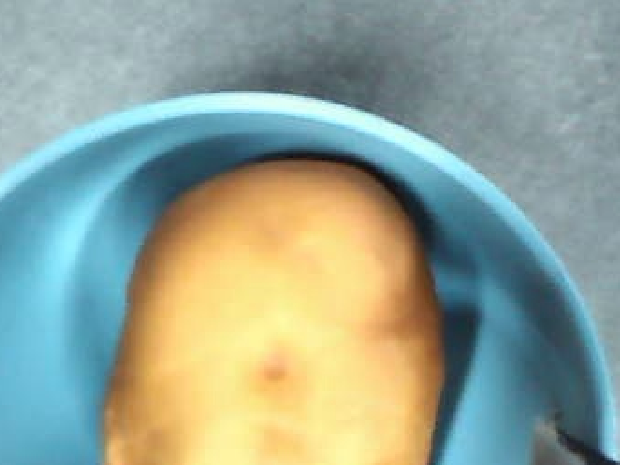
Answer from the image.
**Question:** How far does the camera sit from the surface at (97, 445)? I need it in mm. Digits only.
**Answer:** 175

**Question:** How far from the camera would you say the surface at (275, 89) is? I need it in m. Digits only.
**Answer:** 0.183

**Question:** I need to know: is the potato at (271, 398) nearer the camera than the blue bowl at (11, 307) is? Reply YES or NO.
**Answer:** YES

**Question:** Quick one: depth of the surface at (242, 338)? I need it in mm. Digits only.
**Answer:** 126

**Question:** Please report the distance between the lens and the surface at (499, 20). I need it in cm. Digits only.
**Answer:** 18.4

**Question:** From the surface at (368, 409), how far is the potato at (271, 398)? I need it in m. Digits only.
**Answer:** 0.015

